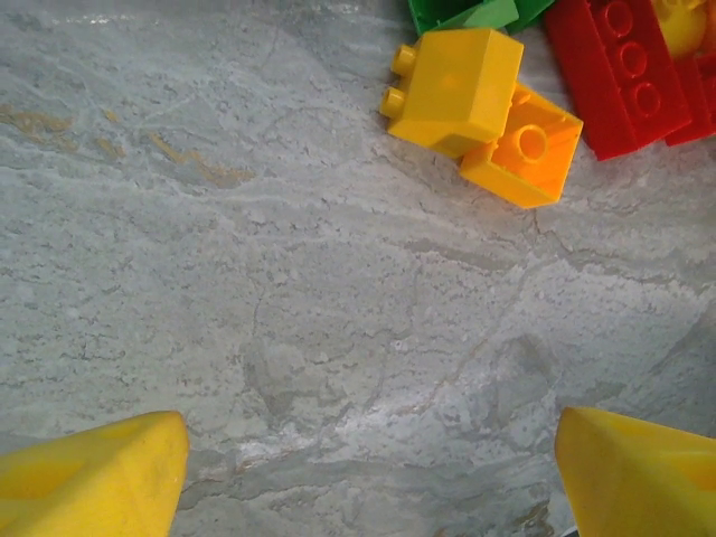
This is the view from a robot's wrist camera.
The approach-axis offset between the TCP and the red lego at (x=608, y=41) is 0.12 m.
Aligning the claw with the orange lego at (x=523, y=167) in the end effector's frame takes 0.05 m right and 0.04 m up.
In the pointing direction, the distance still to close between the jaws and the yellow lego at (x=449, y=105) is 0.08 m.
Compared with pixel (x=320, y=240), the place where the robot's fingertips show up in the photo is lower.
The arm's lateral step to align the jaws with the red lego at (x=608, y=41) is 0.09 m right.
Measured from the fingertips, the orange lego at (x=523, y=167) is 0.11 m away.
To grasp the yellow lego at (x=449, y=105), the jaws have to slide right.
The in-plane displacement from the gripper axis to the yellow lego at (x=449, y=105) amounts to 0.02 m right and 0.06 m up.
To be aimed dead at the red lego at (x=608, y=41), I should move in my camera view up.
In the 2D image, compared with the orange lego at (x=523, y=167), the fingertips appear lower.
